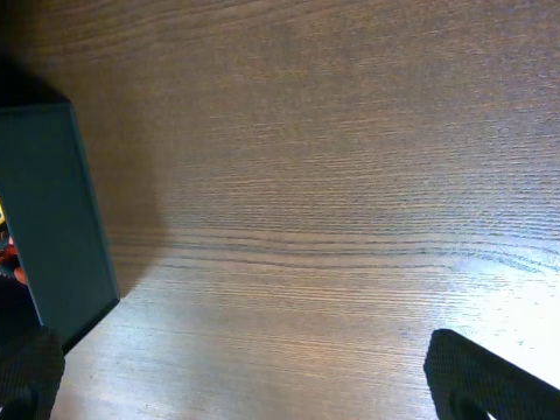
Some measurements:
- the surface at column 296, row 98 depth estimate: 0.244 meters
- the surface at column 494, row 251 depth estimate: 0.254 meters
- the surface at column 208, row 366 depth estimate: 0.347 meters
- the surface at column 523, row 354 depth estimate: 0.275 meters
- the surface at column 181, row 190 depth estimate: 0.286 meters
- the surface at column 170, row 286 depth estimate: 0.322 meters
